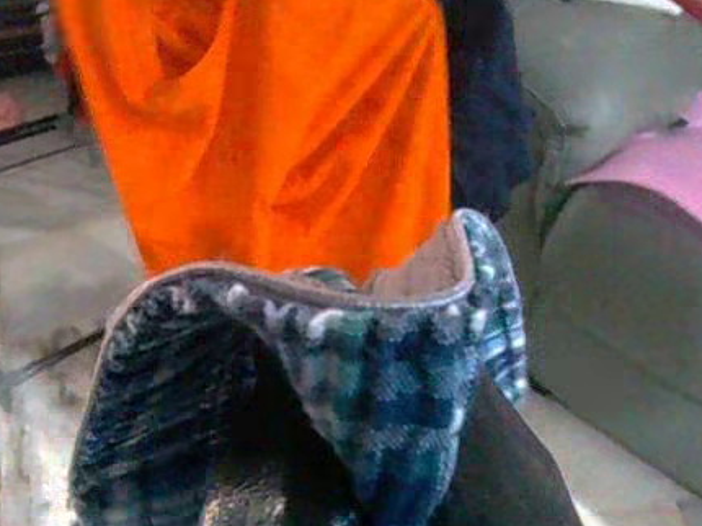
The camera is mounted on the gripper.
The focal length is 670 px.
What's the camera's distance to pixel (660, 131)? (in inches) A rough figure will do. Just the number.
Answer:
40
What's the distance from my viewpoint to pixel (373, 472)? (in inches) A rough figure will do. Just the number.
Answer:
2
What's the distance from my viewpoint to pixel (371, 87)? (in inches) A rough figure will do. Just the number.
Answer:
24
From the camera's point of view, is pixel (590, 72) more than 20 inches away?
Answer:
yes
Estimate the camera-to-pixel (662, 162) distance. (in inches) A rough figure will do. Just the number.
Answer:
35
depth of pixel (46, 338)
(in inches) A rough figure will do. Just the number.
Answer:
43
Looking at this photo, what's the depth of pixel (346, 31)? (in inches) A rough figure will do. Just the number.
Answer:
23
